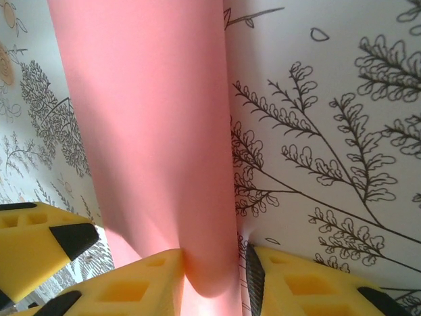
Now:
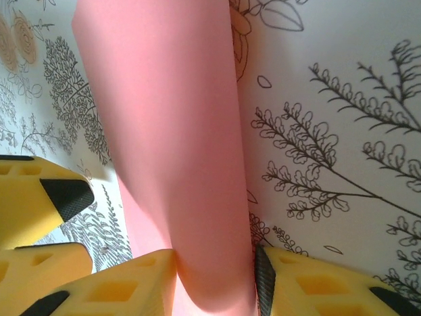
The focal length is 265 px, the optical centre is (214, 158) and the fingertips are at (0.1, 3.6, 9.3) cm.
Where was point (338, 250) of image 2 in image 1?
[276, 241]
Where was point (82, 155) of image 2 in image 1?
[61, 169]
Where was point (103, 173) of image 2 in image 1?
[81, 185]
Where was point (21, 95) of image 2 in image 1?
[3, 114]
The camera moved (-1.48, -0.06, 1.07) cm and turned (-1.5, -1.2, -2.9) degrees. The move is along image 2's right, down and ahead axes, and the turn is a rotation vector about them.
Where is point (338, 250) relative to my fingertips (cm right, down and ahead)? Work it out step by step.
Match in image 1: (276, 241)
Lens distortion: small
Without the rotation = (276, 241) rotated by (1.5, 1.2, 2.9) degrees = (277, 237)
Parallax in x = 277 − 338 = -61 px
Pixels from centre = 277 − 214 = 63 px
Depth = (focal length × move right − pixels from centre × move ahead) ÷ parallax = (265 × (-1.48) − 63 × 1.07) ÷ (-61) = (-392.2 − 67.41) ÷ (-61) = -459.61 ÷ (-61) = 7.5 cm
Right of the camera = (x − centre x) × depth ÷ focal length = (338 − 214) × 7.5 ÷ 265 = 3.5 cm
Down from the camera = (y − centre y) × depth ÷ focal length = (250 − 158) × 7.5 ÷ 265 = 2.6 cm
From the fingertips = (right, down, depth) − fingertips = (3.5, 2.6, 7.5) − (0.1, 3.6, 9.3) = (3.4, -1.0, -1.8) cm
Is that point where the fingertips would close? maybe
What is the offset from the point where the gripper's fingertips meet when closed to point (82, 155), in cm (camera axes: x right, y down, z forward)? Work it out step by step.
Match in image 1: (61, 169)
Lens distortion: small
Without the rotation = (61, 169) rotated by (1.5, 1.2, 2.9) degrees = (68, 154)
Parallax in x = 68 − 82 = -14 px
Pixels from centre = 68 − 214 = -146 px
Depth = (focal length × move right − pixels from centre × move ahead) ÷ parallax = (265 × (-1.48) − (-146) × 1.07) ÷ (-14) = (-392.2 − (-156.22)) ÷ (-14) = -235.98 ÷ (-14) = 16.9 cm
Right of the camera = (x − centre x) × depth ÷ focal length = (82 − 214) × 16.9 ÷ 265 = -8.4 cm
Down from the camera = (y − centre y) × depth ÷ focal length = (155 − 158) × 16.9 ÷ 265 = -0.2 cm
From the fingertips = (right, down, depth) − fingertips = (-8.4, -0.2, 16.9) − (0.1, 3.6, 9.3) = (-8.5, -3.8, 7.6) cm
Is that point where the fingertips would close? no
